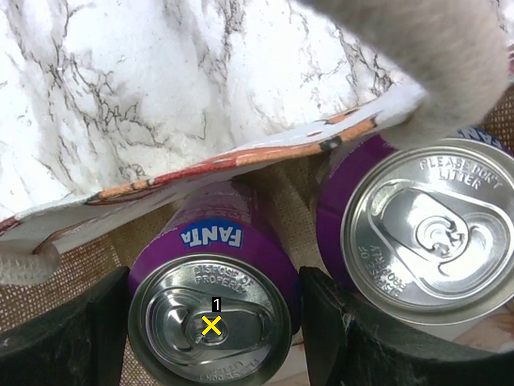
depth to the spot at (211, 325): 11.3 cm.
